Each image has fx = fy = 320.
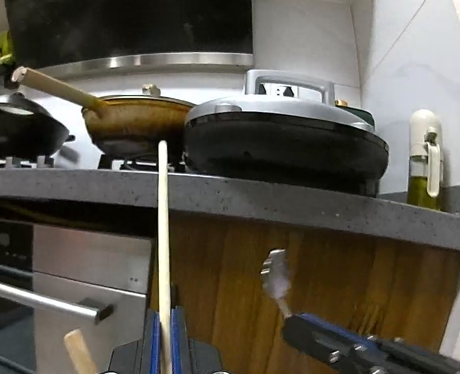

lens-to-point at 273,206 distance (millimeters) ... 359
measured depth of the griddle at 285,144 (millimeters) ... 339
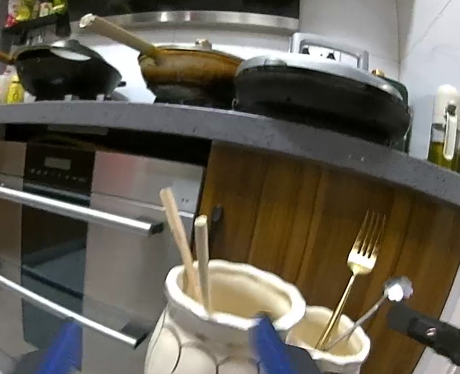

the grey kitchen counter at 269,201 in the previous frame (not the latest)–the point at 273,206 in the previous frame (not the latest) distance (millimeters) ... 7
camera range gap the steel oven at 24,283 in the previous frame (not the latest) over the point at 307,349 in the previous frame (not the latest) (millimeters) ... 262
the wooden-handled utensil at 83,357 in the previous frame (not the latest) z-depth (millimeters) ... 110
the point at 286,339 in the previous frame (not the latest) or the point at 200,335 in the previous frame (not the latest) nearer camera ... point at 286,339 in the previous frame (not the latest)
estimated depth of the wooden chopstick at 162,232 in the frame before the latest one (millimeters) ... 154
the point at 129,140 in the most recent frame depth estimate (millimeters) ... 604
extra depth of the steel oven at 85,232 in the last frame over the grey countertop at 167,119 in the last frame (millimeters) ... 73
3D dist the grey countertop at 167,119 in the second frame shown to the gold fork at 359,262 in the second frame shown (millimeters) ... 332
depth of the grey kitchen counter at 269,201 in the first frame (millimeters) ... 360
